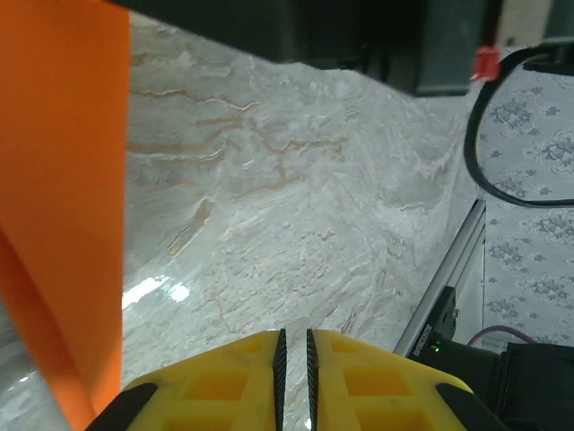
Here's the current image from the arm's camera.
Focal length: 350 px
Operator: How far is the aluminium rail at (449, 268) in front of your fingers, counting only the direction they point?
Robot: 0.289 meters.
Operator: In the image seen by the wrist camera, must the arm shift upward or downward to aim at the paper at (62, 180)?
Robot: Up.
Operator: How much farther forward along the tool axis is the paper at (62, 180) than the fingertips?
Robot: 0.015 meters.
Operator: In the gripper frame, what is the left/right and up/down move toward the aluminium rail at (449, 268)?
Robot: Right 0.187 meters, down 0.169 meters.
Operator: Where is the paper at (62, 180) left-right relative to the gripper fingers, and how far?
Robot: Left 0.060 meters.
